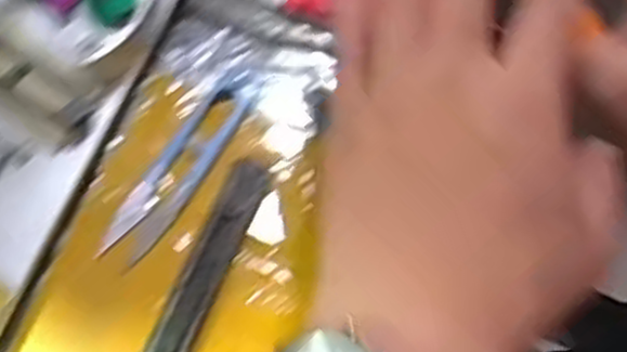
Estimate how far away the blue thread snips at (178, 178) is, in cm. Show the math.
Edges: (249, 68), (105, 255)
Physical size ≈ 10.7 cm
Apparent size = sqrt((249 - 105)^2 + (255 - 68)^2) = 236 px
Focal length ≈ 860 px
Distance = focal length * physical size / apparent size = 860 * 10.7 / 236 = 39.0 cm
